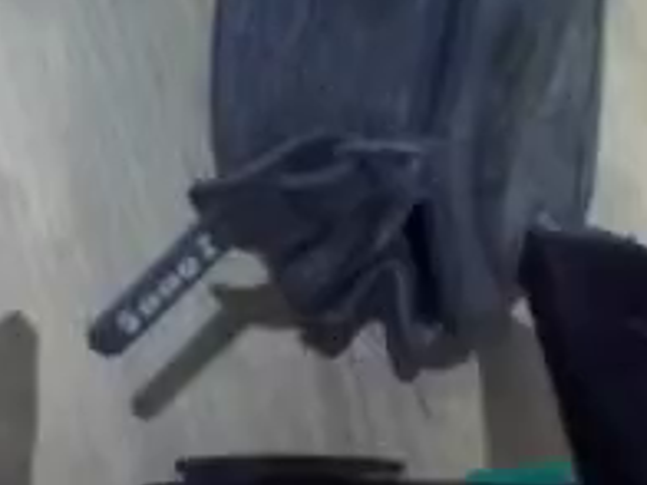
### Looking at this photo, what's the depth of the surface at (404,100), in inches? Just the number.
7.3

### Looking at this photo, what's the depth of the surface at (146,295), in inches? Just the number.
10.1

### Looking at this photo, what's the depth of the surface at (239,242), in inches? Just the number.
8.6

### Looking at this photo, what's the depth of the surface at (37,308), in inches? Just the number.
10.1

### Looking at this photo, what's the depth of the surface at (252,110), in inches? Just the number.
9.0

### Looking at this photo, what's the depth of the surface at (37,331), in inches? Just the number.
10.1

